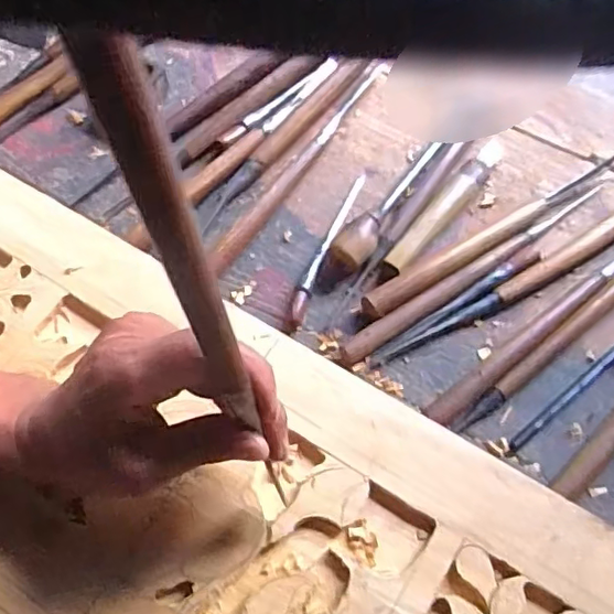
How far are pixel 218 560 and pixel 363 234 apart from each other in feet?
0.846

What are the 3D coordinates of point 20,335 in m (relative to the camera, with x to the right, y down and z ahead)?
(-0.187, 0.019, 0.391)

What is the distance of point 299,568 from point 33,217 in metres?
0.295

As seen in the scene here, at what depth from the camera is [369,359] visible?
45.9cm

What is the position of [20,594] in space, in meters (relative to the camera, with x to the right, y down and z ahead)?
(-0.159, 0.159, 0.319)

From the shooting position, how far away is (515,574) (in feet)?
1.132

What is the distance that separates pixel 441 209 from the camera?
51.0 cm

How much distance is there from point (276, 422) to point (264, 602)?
0.116m

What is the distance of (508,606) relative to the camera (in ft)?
1.098

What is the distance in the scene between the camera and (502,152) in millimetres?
547

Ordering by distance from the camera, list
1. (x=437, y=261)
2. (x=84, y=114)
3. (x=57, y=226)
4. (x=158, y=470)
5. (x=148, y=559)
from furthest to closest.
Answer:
(x=84, y=114) > (x=437, y=261) > (x=57, y=226) > (x=148, y=559) > (x=158, y=470)

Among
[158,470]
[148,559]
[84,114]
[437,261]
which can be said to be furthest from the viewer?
[84,114]

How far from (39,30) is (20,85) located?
0.081 meters

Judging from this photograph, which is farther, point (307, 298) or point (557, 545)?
point (307, 298)

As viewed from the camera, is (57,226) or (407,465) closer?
(407,465)

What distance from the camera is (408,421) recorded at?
0.380 m

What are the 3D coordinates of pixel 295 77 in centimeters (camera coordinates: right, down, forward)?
(-1.3, -19.0, 56.1)

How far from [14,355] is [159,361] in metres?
0.172

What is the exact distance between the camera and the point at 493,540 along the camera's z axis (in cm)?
35.0

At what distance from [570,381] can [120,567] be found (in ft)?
1.058

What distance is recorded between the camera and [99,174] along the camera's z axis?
523 millimetres

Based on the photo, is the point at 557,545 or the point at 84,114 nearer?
the point at 557,545

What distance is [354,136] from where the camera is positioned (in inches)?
21.87
